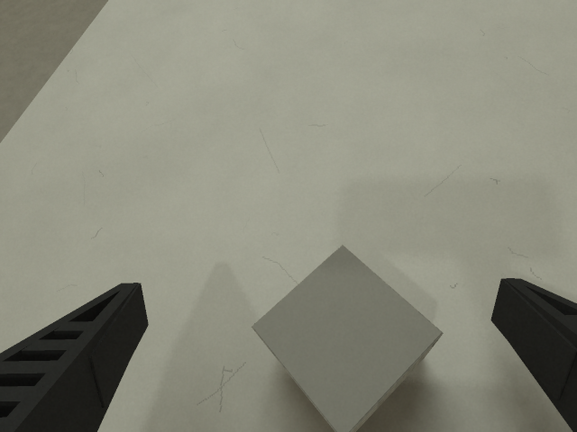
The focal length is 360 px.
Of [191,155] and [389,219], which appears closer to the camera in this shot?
[389,219]

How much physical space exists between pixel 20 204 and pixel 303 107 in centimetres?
15.7

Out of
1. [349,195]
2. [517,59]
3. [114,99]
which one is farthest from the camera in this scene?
[114,99]

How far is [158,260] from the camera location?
15.7 centimetres

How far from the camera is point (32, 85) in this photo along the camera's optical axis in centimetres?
167.4

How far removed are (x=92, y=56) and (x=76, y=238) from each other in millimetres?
153

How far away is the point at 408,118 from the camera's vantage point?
0.173m

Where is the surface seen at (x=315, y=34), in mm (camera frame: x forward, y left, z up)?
(220, -17, 111)

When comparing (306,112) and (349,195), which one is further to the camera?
(306,112)

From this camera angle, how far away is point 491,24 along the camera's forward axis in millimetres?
197

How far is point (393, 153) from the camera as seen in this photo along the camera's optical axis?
6.45 inches

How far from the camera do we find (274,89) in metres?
0.201

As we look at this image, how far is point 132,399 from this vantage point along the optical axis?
0.421 ft

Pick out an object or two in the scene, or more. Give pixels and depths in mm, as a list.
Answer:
- block [346, 338]: 92 mm

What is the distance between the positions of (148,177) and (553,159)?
183mm

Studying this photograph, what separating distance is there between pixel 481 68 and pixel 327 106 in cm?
7.9

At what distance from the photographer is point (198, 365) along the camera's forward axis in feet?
0.428

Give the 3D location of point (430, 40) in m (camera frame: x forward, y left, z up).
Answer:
(0.199, -0.078, 0.097)
